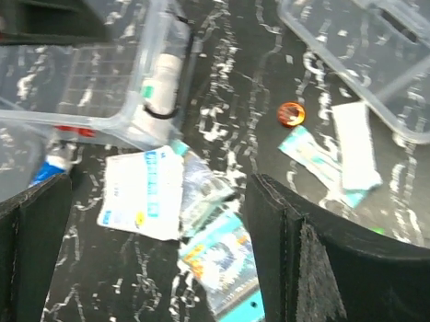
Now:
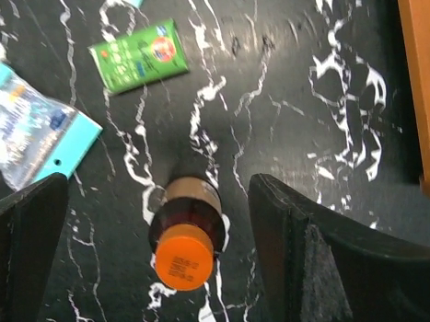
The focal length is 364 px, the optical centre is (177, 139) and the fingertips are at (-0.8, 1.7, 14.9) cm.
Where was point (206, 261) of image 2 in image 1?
out of view
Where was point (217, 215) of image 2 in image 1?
out of view
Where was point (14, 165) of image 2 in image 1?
[219, 293]
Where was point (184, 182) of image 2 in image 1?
out of view
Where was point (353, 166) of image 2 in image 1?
out of view
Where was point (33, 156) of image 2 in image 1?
[235, 292]
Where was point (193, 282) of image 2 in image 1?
out of view
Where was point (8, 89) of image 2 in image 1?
[236, 236]
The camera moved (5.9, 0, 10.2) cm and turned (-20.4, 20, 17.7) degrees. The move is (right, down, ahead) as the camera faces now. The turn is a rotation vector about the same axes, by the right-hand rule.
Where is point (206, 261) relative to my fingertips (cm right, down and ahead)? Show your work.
In image 1: out of view, so can't triangulate
Depth by eye ~ 17.2 cm
Right of the camera = (x - centre x) * depth / focal length = (206 - 177) * 17.2 / 364 = 1.4 cm
Down from the camera = (y - centre y) * depth / focal length = (261 - 139) * 17.2 / 364 = 5.8 cm
From the fingertips = (right, down, depth) - fingertips = (1.4, 5.8, 17.2) - (-0.8, 1.7, 14.9) = (2.2, 4.1, 2.3) cm
Between the fingers? no
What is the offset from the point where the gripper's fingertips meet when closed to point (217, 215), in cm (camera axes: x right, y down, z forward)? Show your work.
In image 1: out of view, so can't triangulate
Depth by eye ~ 20.9 cm
Right of the camera = (x - centre x) * depth / focal length = (217 - 177) * 20.9 / 364 = 2.3 cm
Down from the camera = (y - centre y) * depth / focal length = (215 - 139) * 20.9 / 364 = 4.4 cm
From the fingertips = (right, down, depth) - fingertips = (2.3, 4.4, 20.9) - (-0.8, 1.7, 14.9) = (3.1, 2.7, 6.0) cm
Between the fingers? no
